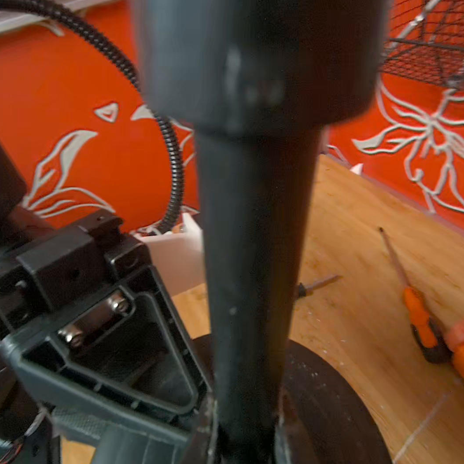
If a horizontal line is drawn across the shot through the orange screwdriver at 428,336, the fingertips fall below it.
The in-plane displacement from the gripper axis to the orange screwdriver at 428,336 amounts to 236 mm to the right and 193 mm down.
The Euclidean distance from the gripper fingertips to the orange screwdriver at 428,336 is 385 mm.
